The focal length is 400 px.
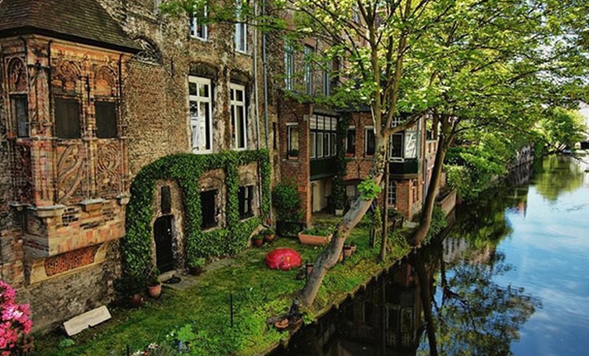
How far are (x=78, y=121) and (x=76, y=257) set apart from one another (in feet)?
11.0

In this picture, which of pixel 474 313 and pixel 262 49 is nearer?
pixel 474 313

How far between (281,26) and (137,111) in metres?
4.94

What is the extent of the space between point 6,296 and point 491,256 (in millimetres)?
19722

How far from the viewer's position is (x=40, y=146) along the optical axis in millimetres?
8480

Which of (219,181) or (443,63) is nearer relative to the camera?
(443,63)

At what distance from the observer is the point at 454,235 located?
78.3 ft

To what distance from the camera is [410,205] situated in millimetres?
22481

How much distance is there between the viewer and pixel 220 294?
39.9ft

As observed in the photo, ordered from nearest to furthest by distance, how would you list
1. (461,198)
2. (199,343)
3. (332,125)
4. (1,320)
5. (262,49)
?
(1,320) → (199,343) → (262,49) → (332,125) → (461,198)

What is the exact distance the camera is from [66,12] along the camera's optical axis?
8751 mm

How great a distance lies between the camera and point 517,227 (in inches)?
1011

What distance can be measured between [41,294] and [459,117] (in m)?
15.3

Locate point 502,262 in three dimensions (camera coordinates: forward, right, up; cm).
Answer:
(1910, 992, -399)

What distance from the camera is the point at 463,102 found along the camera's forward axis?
1290cm

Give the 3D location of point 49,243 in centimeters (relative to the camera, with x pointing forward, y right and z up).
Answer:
(881, -530, -142)

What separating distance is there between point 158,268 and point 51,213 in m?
4.83

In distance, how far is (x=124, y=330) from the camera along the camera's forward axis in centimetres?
991

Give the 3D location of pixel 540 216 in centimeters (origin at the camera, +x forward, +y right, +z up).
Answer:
(2869, 1765, -275)

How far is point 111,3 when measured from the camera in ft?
36.1

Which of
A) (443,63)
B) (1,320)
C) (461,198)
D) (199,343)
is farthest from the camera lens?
(461,198)

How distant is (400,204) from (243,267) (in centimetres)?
1101
